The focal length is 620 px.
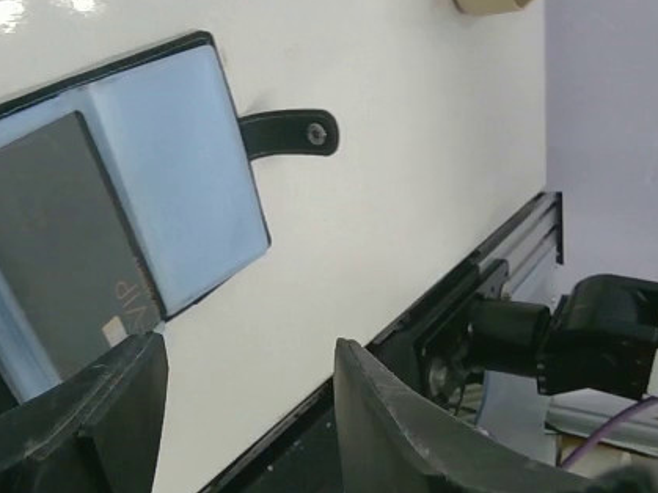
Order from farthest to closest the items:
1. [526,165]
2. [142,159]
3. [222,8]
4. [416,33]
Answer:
[526,165] → [416,33] → [222,8] → [142,159]

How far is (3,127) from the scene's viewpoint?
179mm

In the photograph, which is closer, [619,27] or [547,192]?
[619,27]

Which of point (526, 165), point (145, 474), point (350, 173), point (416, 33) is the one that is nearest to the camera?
point (145, 474)

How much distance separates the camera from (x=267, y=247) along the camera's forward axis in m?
0.290

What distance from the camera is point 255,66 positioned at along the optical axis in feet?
0.972

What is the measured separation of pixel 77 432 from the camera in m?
0.081

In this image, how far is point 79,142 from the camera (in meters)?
0.200

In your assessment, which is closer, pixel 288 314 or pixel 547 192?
pixel 288 314

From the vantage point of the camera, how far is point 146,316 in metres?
0.228

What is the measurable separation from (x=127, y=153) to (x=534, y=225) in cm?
58.3

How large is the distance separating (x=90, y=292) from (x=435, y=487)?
0.561 feet

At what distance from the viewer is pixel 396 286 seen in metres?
0.444

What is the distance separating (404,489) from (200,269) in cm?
19.7

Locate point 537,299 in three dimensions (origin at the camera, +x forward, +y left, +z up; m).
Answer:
(0.750, -0.245, -0.063)

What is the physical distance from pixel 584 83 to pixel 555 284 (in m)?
0.251

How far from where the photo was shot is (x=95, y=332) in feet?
0.681

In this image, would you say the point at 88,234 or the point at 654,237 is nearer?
the point at 88,234

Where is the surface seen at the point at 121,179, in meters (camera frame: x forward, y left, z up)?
(0.219, 0.076, 0.024)

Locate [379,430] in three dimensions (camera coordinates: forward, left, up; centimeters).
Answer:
(8.7, -0.7, -2.6)

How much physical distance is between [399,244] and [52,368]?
28.9cm

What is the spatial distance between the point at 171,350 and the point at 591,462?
67.2 centimetres

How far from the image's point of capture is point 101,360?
0.116 meters
